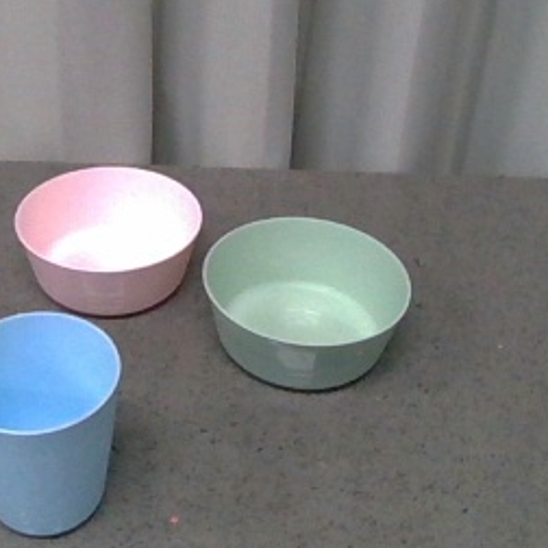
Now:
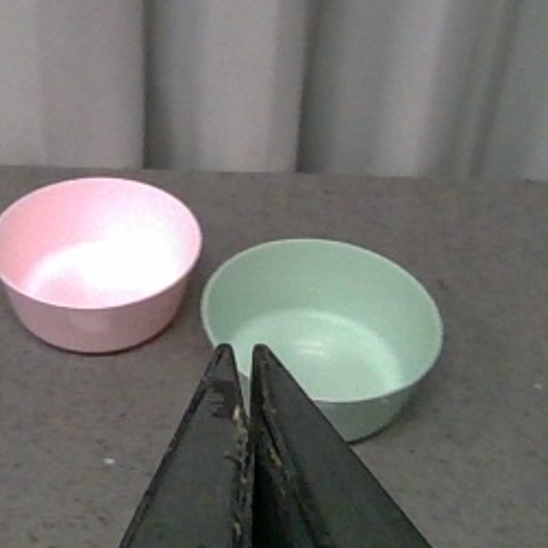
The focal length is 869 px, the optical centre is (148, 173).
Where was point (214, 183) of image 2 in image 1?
[216, 177]
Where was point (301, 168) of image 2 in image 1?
[294, 165]
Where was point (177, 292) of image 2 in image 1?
[181, 261]
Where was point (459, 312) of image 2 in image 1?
[432, 285]
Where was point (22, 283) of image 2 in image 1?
[46, 252]
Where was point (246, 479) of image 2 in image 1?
on the gripper
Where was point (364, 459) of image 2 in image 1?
[344, 402]
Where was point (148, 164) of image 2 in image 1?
[156, 160]
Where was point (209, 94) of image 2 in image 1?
[211, 96]
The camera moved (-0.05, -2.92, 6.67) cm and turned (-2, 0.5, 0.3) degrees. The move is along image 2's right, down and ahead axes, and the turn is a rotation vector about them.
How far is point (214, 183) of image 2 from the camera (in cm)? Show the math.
Same point in image 1: (216, 177)
Lens distortion: small
Without the rotation = (216, 177) rotated by (2, -0.5, -0.3) degrees = (208, 146)
Parallax in y = 146 - 183 = -37 px
Pixels from centre = 146 - 173 = -27 px
Depth = (focal length * move down - pixels from centre * move ahead) / parallax = (869 * (-2.92) - (-27) * 6.67) / (-37) = (-2537.48 - (-180.09)) / (-37) = -2357.39 / (-37) = 63.7 cm
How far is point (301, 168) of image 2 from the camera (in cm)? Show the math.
Same point in image 1: (294, 165)
Lens distortion: small
Without the rotation = (294, 165) rotated by (2, -0.5, -0.3) degrees = (286, 134)
Parallax in y = 134 - 168 = -34 px
Pixels from centre = 134 - 173 = -39 px
Depth = (focal length * move down - pixels from centre * move ahead) / parallax = (869 * (-2.92) - (-39) * 6.67) / (-34) = (-2537.48 - (-260.13)) / (-34) = -2277.35 / (-34) = 67.0 cm
